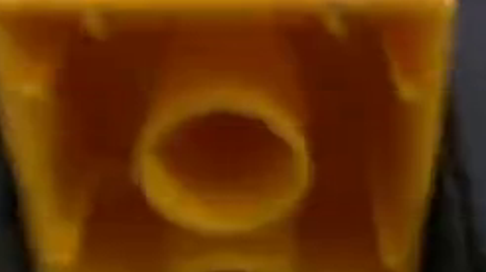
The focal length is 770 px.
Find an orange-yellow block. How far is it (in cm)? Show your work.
Location: (222, 127)
Endpoints: (26, 232), (419, 232)
Span in pixels = 419 - 26 = 393 px
Actual span ≈ 3.2 cm
Depth = focal length * actual span / span in pixels = 770 * 3.2 / 393 = 6.3 cm
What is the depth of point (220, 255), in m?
0.064
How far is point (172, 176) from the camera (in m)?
0.061
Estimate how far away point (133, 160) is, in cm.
6.5
